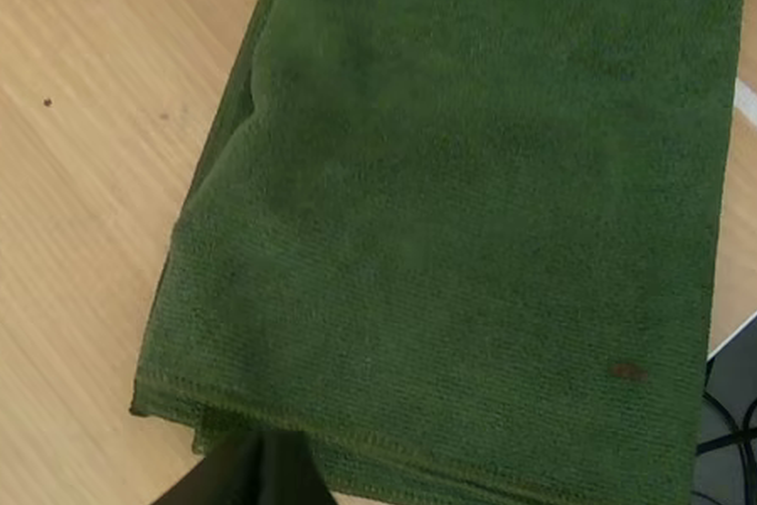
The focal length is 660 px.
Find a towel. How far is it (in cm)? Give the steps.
Location: (460, 196)
Endpoints: (198, 164), (718, 226)
Size in the image = √((718 − 198)² + (226 − 164)²) = 524 px
Physical size ≈ 20.8 cm
Distance = focal length × physical size ÷ size in the image = 660 × 20.8 ÷ 524 = 26.2 cm
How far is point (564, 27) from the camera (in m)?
0.289
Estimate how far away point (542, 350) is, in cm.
24.7
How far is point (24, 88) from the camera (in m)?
0.281
